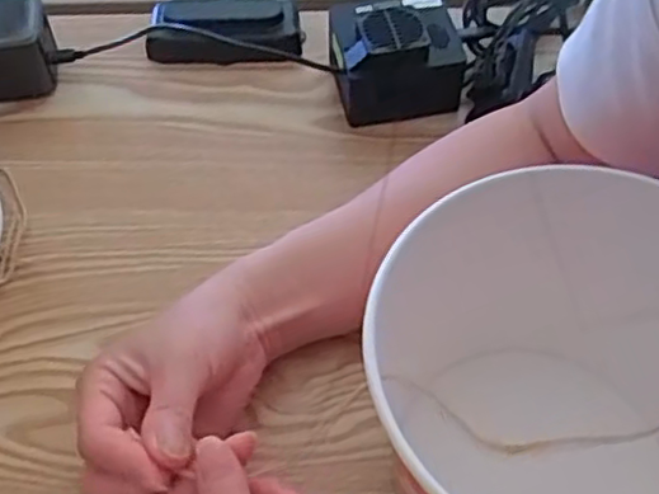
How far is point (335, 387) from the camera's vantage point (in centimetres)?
42.0

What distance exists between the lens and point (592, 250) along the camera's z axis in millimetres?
426

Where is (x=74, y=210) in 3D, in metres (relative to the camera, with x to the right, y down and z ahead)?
(-0.155, -0.022, 0.485)

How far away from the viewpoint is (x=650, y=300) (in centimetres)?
41.9

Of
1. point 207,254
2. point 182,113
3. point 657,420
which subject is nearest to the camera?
point 657,420

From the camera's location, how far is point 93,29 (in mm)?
577

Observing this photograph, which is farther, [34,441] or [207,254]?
[207,254]

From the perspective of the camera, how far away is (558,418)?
1.340 ft

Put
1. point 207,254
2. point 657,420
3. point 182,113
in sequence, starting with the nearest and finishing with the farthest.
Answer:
1. point 657,420
2. point 207,254
3. point 182,113

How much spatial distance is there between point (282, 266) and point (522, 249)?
12.8cm

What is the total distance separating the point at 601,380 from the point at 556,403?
0.084ft

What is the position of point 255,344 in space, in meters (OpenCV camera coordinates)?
(-0.036, 0.047, 0.391)

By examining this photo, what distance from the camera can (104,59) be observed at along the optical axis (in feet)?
1.816

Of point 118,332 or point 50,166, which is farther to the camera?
point 50,166

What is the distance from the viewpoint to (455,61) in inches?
19.89

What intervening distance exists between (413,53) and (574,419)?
234mm

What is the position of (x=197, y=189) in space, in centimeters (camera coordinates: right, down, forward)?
(-8.2, -3.5, 49.6)

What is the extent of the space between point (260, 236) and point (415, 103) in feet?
0.453

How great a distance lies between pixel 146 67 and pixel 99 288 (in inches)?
7.15

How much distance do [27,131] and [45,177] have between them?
0.137ft

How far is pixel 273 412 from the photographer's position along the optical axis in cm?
41.1

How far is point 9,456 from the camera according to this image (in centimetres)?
39.4
